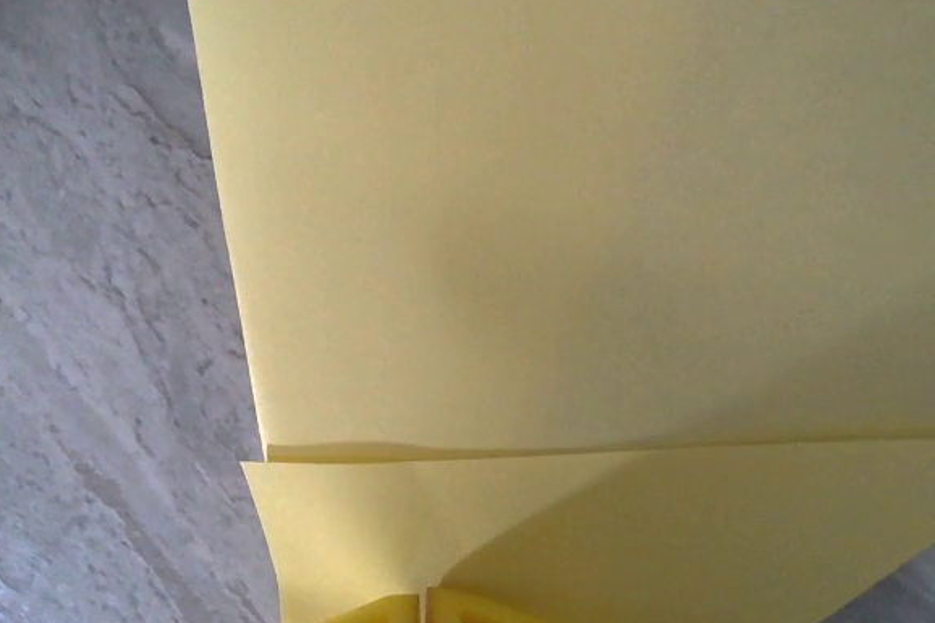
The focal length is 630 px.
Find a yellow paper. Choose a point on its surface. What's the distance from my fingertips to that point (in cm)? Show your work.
Where the fingertips would meet: at (426, 621), depth ≈ 9.3 cm
Yellow paper: at (699, 559), depth ≈ 7.9 cm
Ahead = object depth - fingertip depth = 7.9 - 9.3 = -1.4 cm
Right of the fingertips ≈ 3.4 cm
Down from the fingertips ≈ -1.3 cm
Straight-line distance = sqrt(ahead^2 + right^2 + down^2) = sqrt((-1.4)^2 + 3.4^2 + (-1.3)^2) = 3.9 cm
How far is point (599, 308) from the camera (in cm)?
7.8
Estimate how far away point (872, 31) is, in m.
0.066
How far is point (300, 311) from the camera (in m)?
0.092
